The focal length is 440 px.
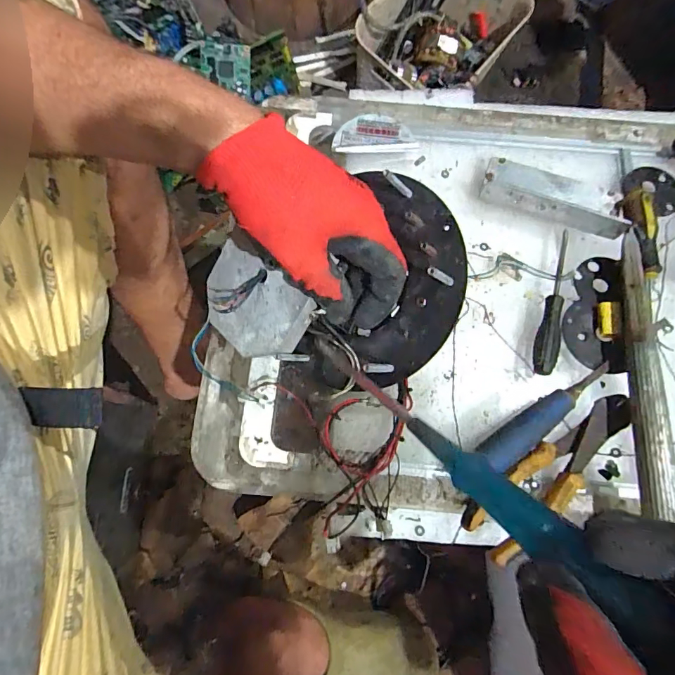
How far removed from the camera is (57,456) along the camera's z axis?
300mm

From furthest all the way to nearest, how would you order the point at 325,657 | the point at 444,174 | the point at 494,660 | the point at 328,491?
the point at 494,660, the point at 325,657, the point at 444,174, the point at 328,491

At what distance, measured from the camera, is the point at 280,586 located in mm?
588

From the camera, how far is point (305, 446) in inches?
14.68

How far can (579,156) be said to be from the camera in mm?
454

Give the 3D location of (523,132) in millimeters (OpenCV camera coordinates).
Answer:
(196, -216, 464)

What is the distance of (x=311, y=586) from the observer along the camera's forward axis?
59.1 cm

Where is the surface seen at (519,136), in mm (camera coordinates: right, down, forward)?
(191, -212, 463)

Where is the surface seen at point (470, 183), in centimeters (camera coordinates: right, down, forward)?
(13.5, -15.6, 44.7)

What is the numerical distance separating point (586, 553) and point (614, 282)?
313mm

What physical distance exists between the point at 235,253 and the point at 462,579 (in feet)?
1.69

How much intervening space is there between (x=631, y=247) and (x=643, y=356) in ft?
0.32

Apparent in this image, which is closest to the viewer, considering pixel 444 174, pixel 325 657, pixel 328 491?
pixel 328 491

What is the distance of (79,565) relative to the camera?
0.955ft

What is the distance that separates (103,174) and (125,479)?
39.5 cm

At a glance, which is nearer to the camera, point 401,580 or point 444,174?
point 444,174

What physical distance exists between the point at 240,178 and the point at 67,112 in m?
0.10

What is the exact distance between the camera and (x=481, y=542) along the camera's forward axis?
37.1 cm

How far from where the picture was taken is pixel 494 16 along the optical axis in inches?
31.10

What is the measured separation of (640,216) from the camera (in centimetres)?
40.3

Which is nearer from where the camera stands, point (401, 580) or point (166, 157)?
point (166, 157)

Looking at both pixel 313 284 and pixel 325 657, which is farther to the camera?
pixel 325 657

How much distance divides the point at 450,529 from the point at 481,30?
0.86 m
